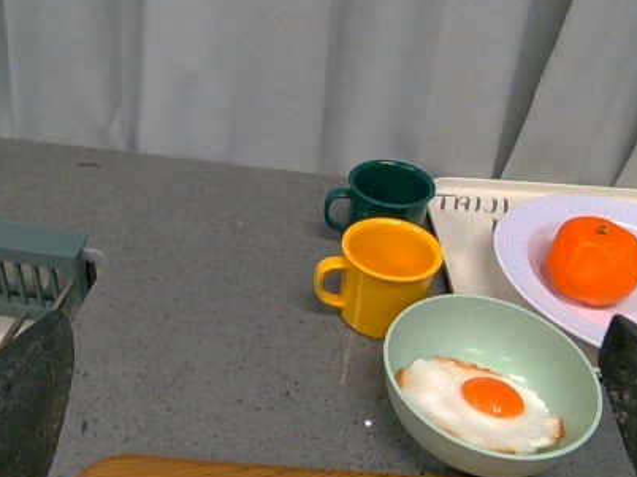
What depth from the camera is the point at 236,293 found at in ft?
1.725

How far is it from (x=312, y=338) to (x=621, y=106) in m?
0.404

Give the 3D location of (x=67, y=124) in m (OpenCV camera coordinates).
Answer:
(-0.283, -0.128, 0.689)

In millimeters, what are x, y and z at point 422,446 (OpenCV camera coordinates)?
(62, 125, 389)

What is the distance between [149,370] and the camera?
17.59 inches

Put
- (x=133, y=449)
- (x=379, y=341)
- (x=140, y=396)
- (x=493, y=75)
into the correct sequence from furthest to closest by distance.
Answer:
(x=493, y=75) → (x=379, y=341) → (x=140, y=396) → (x=133, y=449)

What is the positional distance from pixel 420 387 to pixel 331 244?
200mm

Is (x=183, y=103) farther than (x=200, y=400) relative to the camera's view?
Yes

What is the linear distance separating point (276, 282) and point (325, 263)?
7.3 centimetres

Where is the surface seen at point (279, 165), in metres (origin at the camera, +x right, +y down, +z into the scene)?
(-0.044, -0.081, 0.701)

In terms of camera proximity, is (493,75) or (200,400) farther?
(493,75)

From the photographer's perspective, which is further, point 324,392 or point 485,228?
point 485,228

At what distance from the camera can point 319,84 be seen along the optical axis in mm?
639

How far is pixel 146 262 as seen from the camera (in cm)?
54.9

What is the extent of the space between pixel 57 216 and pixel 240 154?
0.677 ft

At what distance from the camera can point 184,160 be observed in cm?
70.4

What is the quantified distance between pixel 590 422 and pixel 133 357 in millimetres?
303

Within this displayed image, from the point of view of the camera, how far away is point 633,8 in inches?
22.86

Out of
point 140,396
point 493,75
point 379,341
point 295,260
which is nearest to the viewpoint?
point 140,396

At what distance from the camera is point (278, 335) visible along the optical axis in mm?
491

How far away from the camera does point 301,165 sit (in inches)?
27.50

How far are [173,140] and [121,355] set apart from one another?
0.309m

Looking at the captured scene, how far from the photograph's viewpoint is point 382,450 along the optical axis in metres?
0.411
